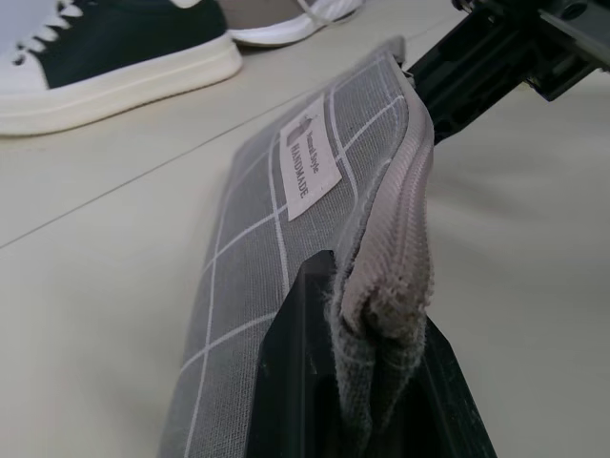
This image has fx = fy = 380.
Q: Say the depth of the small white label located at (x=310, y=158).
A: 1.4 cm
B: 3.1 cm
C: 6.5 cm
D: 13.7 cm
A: D: 13.7 cm
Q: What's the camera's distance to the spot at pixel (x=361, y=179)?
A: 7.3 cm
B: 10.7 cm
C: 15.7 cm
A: B: 10.7 cm
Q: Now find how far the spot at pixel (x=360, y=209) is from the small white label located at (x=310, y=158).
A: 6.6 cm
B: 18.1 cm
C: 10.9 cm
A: A: 6.6 cm
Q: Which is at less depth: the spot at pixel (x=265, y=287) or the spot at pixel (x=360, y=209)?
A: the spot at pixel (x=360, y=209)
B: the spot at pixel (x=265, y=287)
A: A: the spot at pixel (x=360, y=209)
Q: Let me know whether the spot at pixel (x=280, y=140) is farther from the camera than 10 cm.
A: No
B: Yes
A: B: Yes
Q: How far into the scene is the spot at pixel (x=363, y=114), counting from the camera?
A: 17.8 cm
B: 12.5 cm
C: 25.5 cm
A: B: 12.5 cm
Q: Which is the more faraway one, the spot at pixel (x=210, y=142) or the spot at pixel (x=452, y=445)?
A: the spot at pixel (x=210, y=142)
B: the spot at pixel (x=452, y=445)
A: A: the spot at pixel (x=210, y=142)
